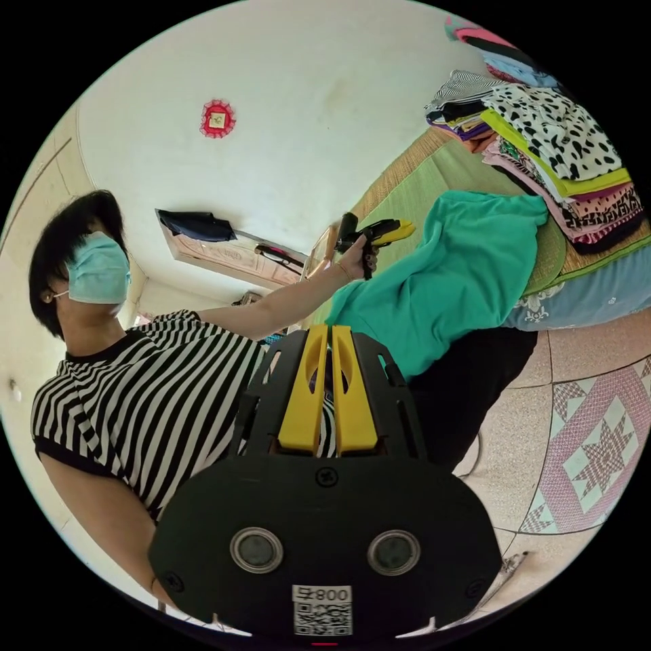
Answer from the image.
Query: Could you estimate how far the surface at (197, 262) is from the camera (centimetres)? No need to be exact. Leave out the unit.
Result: 251
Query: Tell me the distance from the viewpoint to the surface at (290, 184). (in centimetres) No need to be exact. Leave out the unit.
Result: 120
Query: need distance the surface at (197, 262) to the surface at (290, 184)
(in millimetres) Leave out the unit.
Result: 2212
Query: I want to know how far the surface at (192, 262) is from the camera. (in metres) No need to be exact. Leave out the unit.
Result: 2.48
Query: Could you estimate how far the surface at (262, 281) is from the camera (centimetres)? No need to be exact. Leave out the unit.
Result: 292
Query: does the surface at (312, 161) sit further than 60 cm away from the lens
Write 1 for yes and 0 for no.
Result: 1
